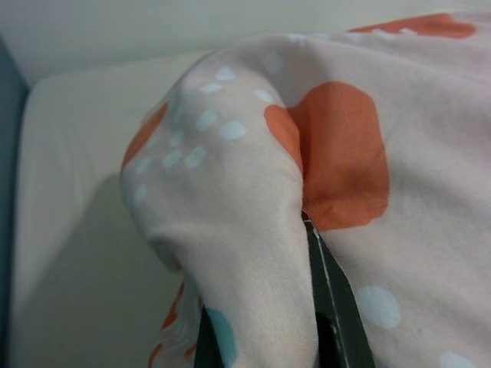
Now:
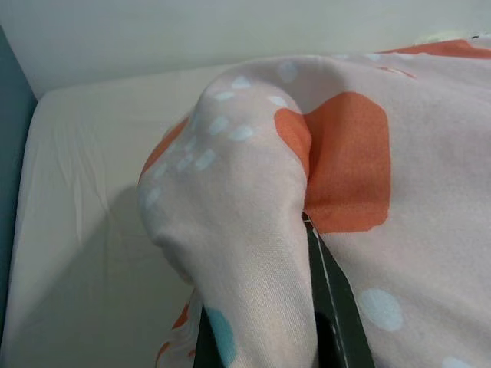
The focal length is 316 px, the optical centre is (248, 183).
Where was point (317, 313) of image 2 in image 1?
on the gripper
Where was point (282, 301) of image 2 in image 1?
moved
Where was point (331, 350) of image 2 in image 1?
on the gripper
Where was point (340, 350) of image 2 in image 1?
on the gripper
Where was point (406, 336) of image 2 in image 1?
moved
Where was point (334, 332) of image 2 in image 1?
on the gripper
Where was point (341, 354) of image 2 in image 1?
on the gripper
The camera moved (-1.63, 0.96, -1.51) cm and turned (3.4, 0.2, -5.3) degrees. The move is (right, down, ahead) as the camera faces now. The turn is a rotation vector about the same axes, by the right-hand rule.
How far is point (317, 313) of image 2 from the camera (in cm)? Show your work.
Match in image 1: it moves with the camera, so can't triangulate
Estimated depth ≈ 6.6 cm
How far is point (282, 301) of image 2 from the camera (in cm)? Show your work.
Match in image 1: it moved, so can't triangulate
Estimated depth ≈ 6.4 cm
